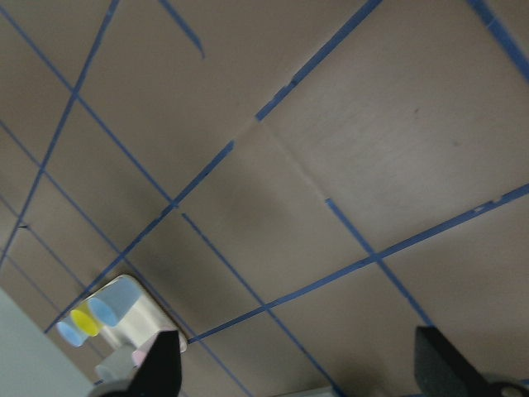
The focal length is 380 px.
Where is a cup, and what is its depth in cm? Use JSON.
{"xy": [114, 299], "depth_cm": 75.9}
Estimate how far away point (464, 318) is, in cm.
50.4
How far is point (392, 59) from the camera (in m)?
0.382
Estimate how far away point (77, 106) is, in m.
0.613
